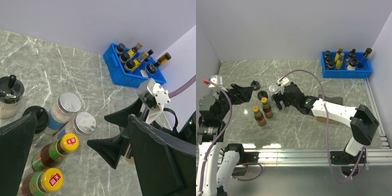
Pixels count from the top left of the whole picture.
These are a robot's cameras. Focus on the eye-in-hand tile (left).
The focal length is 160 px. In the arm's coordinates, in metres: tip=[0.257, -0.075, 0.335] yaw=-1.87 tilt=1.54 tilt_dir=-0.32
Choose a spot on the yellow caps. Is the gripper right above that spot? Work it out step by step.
Yellow caps: pixel (68, 142)
Where the gripper would land: (15, 178)
Gap right in the image ≈ 0.047 m
Gap up in the image ≈ 0.033 m
Image right, in the arm's axes = (cos(yaw), sin(yaw)) = (cos(-1.87), sin(-1.87)) = (-0.295, -0.956)
Image up, in the arm's axes = (-sin(yaw), cos(yaw)) = (0.956, -0.295)
Move = gap right · image right + gap up · image up = 0.047 · (-0.295, -0.956) + 0.033 · (0.956, -0.295) = (0.018, -0.055) m
Target = tip + move = (0.257, -0.075) + (0.018, -0.055) = (0.275, -0.130) m
Length of the move = √(0.018² + (-0.055)²) = 0.058 m
Lined up (within 0.02 m)? 0.058 ≥ 0.02, so no
